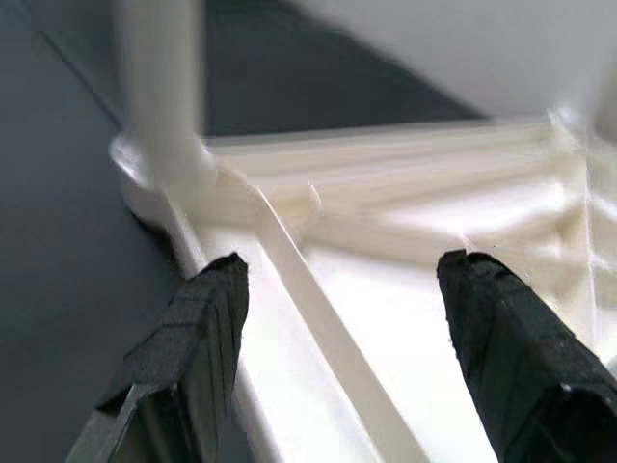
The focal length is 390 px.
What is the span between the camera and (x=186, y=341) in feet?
0.217

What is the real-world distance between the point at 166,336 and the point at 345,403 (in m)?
0.123

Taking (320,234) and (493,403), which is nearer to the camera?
(493,403)

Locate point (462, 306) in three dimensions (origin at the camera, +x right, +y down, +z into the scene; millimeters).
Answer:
(34, 17, 86)

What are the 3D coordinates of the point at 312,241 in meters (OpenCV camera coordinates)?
(0.002, 0.008, 0.238)

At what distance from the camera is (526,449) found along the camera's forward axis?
0.065 metres

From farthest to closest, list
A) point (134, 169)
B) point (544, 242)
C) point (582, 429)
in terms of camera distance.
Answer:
1. point (544, 242)
2. point (134, 169)
3. point (582, 429)

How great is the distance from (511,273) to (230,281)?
62 millimetres

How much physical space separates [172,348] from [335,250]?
0.180m

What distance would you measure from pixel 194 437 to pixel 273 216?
16.3 centimetres

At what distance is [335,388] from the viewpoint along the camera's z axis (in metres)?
0.173

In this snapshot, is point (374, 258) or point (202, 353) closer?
point (202, 353)

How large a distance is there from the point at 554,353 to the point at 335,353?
127 millimetres

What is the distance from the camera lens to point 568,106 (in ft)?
1.600

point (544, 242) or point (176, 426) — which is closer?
point (176, 426)

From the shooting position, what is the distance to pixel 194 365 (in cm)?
6.5

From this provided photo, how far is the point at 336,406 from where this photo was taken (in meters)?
0.167

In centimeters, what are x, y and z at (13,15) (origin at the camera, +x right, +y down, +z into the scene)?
(-34.3, -24.7, 44.6)

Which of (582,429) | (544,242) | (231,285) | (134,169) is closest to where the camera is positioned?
(582,429)

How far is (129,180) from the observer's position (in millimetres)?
225

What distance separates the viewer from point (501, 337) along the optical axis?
0.071m

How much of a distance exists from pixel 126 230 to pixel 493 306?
0.694ft

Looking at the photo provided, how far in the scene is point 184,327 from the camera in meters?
0.069
